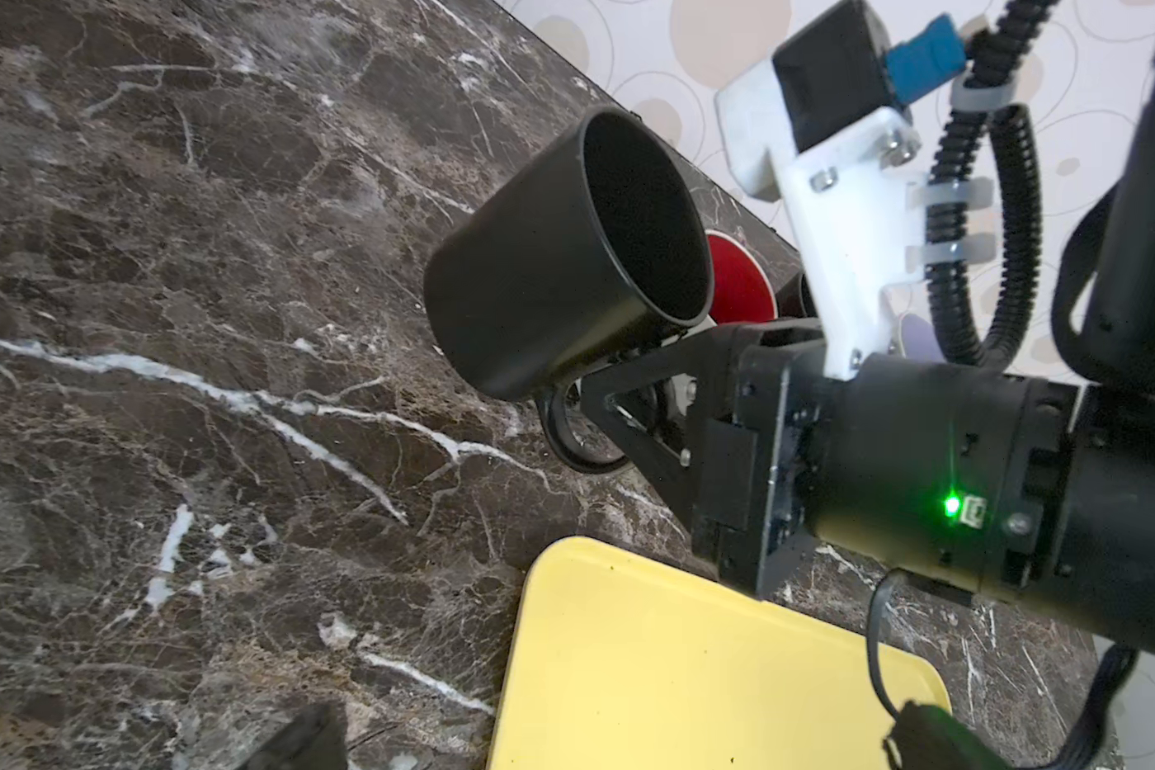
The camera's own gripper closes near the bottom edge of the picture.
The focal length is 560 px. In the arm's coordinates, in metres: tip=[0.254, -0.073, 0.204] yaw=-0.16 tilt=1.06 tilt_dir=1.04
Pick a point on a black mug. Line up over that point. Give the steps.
Black mug: at (570, 276)
Spot straight below the gripper: (365, 741)
Error right in the image ≈ 0.008 m
Error up in the image ≈ 0.132 m
Image right, in the arm's axes = (cos(yaw), sin(yaw)) = (cos(-0.16), sin(-0.16)) = (0.987, -0.159)
Image up, in the arm's axes = (-sin(yaw), cos(yaw)) = (0.159, 0.987)
Move = error right × image right + error up × image up = 0.008 × (0.987, -0.159) + 0.132 × (0.159, 0.987) = (0.029, 0.129) m
Target = tip + move = (0.254, -0.073) + (0.029, 0.129) = (0.283, 0.056) m
Length of the move = √(0.029² + 0.129²) = 0.132 m
Lined up already (within 0.02 m)? 0.132 ≥ 0.02, so no
